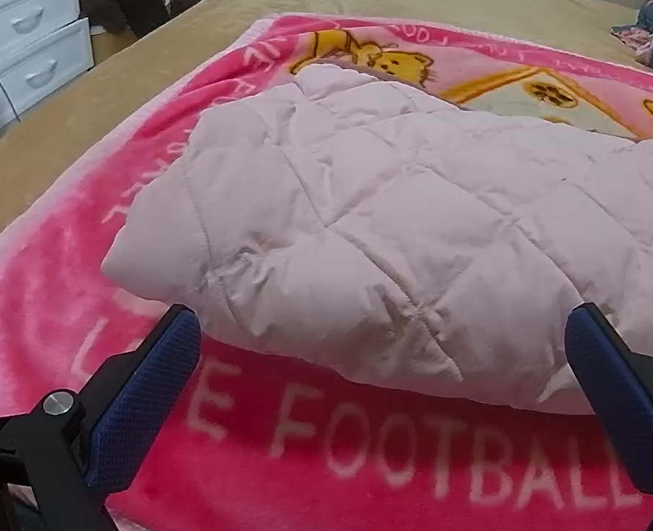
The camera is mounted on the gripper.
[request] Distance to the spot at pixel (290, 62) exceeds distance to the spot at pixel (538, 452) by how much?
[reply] 395 millimeters
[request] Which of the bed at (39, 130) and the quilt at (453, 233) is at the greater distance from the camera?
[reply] The bed
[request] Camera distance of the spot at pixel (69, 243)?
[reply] 350 millimeters
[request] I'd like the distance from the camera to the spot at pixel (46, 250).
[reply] 342 millimeters
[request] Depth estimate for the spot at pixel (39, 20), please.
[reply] 1098 millimeters
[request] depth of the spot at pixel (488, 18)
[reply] 954 millimeters
